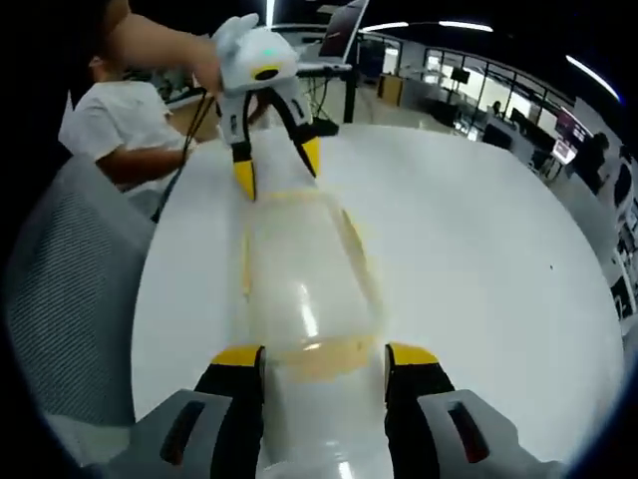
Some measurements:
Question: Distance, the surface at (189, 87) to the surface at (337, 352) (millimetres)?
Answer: It's about 2534 millimetres.

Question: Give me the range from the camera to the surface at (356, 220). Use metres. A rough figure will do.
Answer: 0.24 metres or so.

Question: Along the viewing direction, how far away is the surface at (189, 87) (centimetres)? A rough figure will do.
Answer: Maybe 139 centimetres.

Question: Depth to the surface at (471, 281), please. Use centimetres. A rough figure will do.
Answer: 19 centimetres or so.

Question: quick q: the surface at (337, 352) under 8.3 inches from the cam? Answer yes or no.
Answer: Yes

